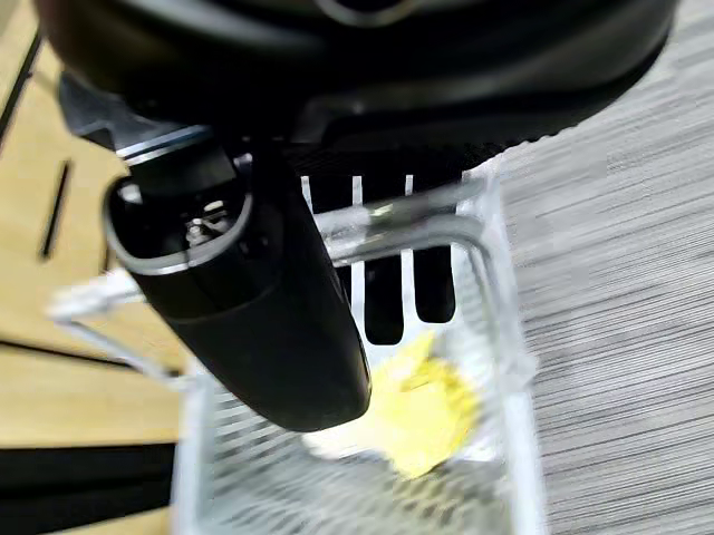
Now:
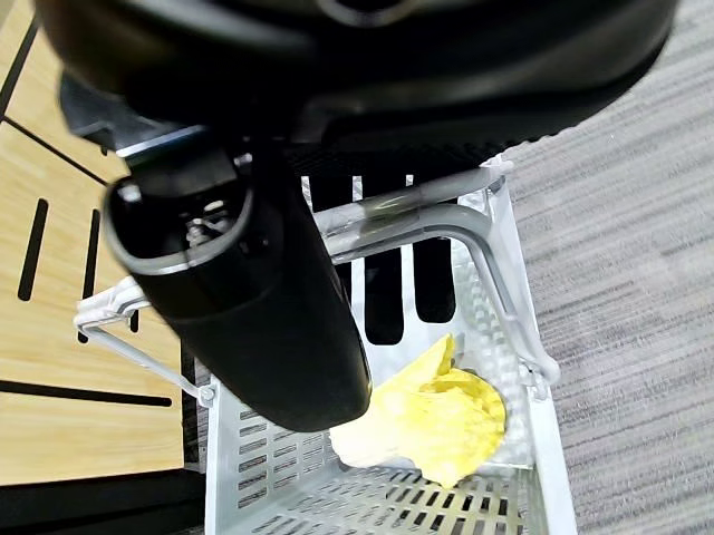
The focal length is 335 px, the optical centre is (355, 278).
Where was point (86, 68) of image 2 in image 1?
on the gripper
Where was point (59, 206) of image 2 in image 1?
[85, 165]
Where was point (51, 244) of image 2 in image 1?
[77, 203]
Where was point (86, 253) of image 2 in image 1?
hidden
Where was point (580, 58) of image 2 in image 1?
on the gripper
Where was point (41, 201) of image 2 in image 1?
[67, 158]
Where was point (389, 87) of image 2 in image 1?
on the gripper
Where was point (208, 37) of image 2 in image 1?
on the gripper
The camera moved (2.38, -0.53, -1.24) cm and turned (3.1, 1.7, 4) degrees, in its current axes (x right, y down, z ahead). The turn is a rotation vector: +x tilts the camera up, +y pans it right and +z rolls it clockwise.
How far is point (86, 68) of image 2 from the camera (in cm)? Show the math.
In image 1: it moves with the camera, so can't triangulate
Depth by eye ~ 4.3 cm
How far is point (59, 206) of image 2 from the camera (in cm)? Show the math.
In image 1: (85, 165)
Lens distortion: small
Corrected for the turn = (85, 165) rotated by (-3.1, -1.7, -4) degrees = (66, 202)
Shift in x = 66 - 59 = 7 px, too small to triangulate
Depth by eye ~ 60.8 cm
